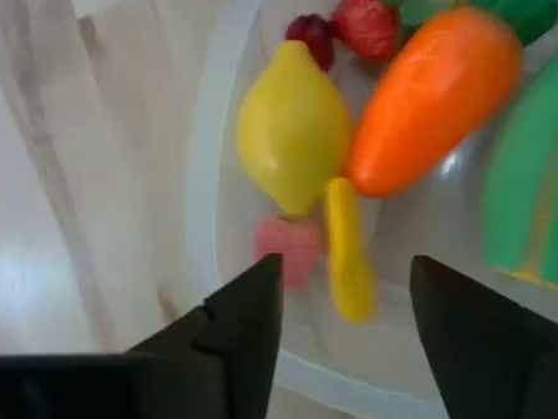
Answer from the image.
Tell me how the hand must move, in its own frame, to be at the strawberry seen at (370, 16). 1.6 centimeters right, 7.1 centimeters up, 10.8 centimeters forward
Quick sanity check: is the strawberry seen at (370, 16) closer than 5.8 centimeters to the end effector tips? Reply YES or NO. NO
